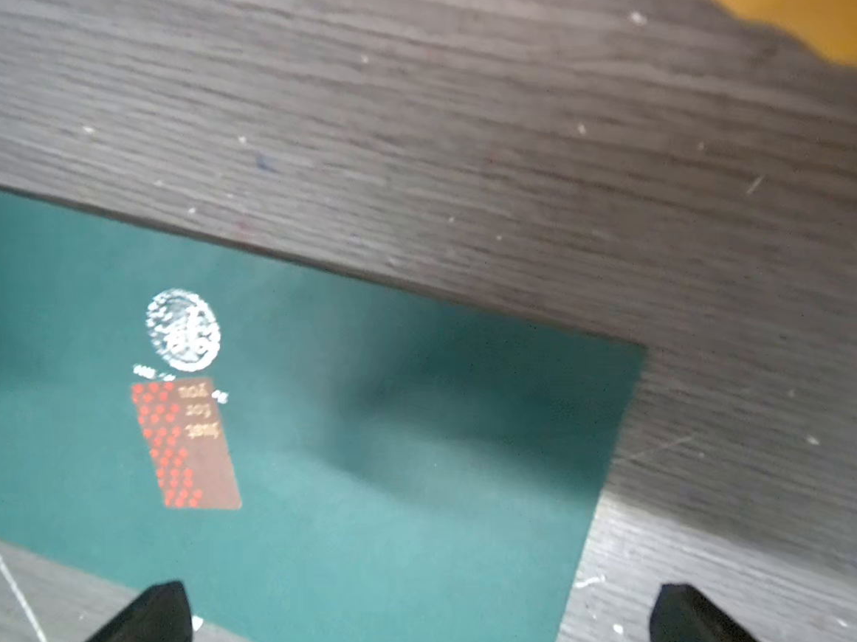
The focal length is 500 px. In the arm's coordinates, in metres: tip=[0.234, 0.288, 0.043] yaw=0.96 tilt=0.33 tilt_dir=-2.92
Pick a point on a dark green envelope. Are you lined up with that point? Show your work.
Dark green envelope: at (423, 421)
Spot straight below the gripper: (469, 509)
Error right in the image ≈ -0.011 m
Error up in the image ≈ 0.021 m
Image right, in the arm's axes = (cos(yaw), sin(yaw)) = (cos(0.96), sin(0.96)) = (0.574, 0.819)
Image up, in the arm's axes = (-sin(yaw), cos(yaw)) = (-0.819, 0.574)
Move = error right × image right + error up × image up = -0.011 × (0.574, 0.819) + 0.021 × (-0.819, 0.574) = (-0.024, 0.003) m
New position = tip + move = (0.234, 0.288) + (-0.024, 0.003) = (0.210, 0.291) m
Distance to move = √((-0.024)² + 0.003²) = 0.024 m
Lined up (within 0.02 m)? 0.024 ≥ 0.02, so no
